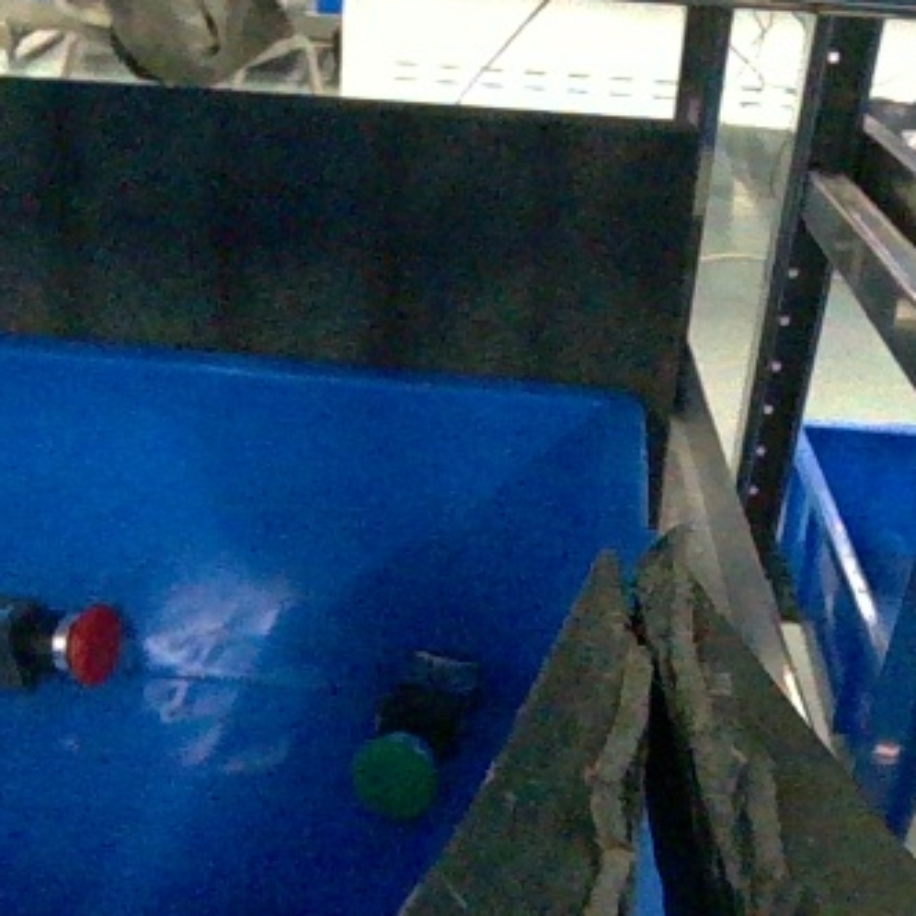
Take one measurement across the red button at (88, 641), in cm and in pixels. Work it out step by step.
Real size: about 3.5 cm
Edge pixels: (88, 608), (88, 685)
Size in the image = 685 - 608 = 77 px
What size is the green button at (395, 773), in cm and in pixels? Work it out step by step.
Real size: about 3.4 cm
Edge pixels: (395, 735), (395, 818)
Size in the image = 818 - 735 = 83 px
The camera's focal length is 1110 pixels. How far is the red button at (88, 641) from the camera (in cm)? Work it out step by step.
Depth = focal length * real size / size in the image = 1110 * 3.5 / 77 = 50.5 cm
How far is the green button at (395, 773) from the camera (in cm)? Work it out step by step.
Depth = focal length * real size / size in the image = 1110 * 3.4 / 83 = 45.5 cm
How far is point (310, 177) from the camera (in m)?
0.47
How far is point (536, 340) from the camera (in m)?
0.49
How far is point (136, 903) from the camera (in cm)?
42.4
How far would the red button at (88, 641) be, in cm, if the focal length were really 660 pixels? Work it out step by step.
Depth = focal length * real size / size in the image = 660 * 3.5 / 77 = 30.0 cm
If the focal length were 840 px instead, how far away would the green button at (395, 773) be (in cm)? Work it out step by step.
Depth = focal length * real size / size in the image = 840 * 3.4 / 83 = 34.4 cm
